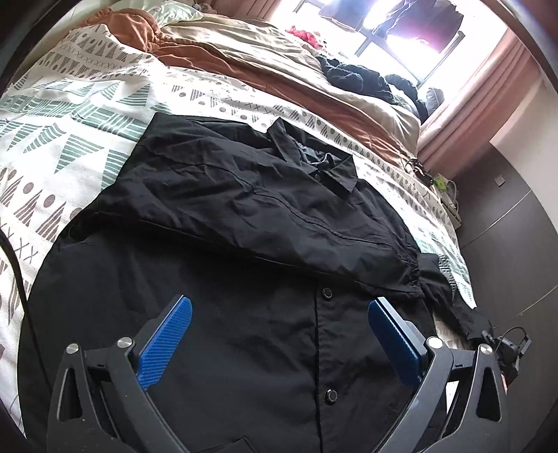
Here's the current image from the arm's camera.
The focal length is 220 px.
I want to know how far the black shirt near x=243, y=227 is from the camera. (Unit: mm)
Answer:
186 millimeters
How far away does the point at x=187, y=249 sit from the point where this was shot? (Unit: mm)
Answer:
164 millimeters
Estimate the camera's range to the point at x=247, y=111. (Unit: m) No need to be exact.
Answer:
0.38 meters
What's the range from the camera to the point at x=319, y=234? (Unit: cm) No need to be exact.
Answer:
24 centimeters
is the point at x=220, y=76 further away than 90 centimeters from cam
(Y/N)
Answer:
N
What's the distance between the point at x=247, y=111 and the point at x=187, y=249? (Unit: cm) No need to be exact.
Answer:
34 centimeters
